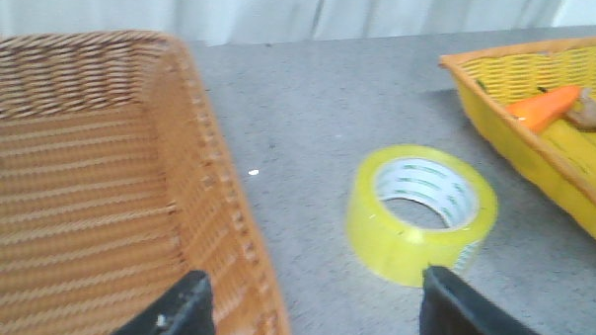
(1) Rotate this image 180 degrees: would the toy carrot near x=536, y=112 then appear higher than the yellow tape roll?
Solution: no
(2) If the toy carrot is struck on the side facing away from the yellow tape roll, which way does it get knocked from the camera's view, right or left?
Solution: left
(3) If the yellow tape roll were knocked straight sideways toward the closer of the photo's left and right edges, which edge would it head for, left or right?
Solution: right
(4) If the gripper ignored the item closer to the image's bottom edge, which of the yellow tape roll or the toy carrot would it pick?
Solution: the toy carrot
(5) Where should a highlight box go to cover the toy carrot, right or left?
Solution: right
